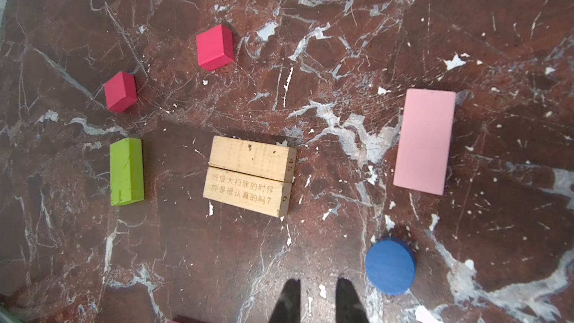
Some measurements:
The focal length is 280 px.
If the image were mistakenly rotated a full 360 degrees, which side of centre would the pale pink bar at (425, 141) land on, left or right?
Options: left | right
right
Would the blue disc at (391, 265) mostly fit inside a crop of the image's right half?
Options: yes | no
yes
